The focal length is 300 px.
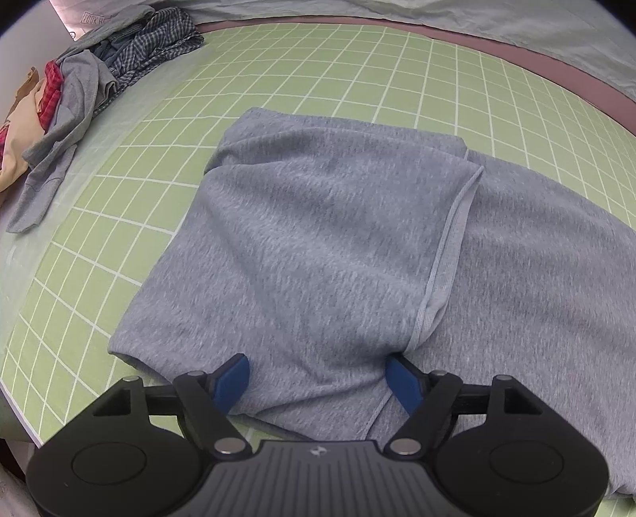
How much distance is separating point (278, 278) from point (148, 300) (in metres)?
0.09

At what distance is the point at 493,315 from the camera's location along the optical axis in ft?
0.53

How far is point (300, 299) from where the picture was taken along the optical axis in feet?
0.51

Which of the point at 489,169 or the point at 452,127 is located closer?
the point at 489,169

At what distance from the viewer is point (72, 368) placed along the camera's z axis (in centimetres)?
17.6

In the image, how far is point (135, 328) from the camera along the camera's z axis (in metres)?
0.16

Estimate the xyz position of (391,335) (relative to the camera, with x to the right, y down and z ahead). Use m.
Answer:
(0.037, 0.023, 0.141)

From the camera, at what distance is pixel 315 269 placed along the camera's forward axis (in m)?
0.16

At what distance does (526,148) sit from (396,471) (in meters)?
0.31

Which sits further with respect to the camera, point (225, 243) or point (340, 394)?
point (225, 243)

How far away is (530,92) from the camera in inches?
10.29

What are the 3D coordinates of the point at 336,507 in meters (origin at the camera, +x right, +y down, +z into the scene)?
(0.004, 0.040, 0.043)

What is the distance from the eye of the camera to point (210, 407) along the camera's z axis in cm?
7.6

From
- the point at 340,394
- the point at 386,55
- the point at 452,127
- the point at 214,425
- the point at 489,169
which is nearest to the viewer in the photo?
the point at 214,425

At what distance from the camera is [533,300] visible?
15.7 centimetres

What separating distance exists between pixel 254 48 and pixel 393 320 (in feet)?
1.49

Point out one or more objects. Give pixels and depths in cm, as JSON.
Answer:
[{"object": "green grid mat", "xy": [358, 72], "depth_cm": 27.9}]

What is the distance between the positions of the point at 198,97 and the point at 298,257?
0.29 meters
